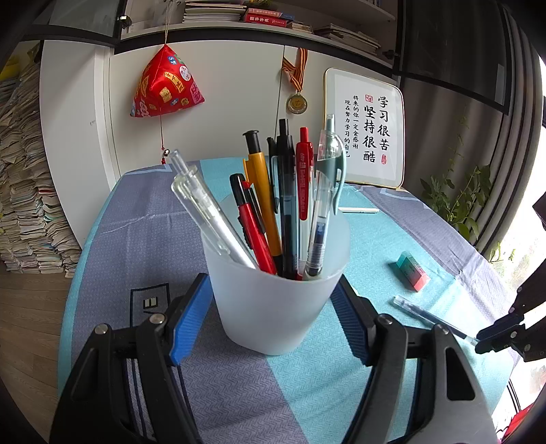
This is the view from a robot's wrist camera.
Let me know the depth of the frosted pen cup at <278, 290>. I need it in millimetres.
I'd say 80 mm.
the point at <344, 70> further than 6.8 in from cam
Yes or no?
Yes
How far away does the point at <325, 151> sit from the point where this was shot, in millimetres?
It's about 94 mm away.
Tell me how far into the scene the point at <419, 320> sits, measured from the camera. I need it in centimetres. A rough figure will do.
That's 15 cm.
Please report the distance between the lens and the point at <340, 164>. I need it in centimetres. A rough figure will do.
9 cm.
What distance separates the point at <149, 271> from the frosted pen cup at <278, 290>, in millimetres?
Around 157 mm, point to point.
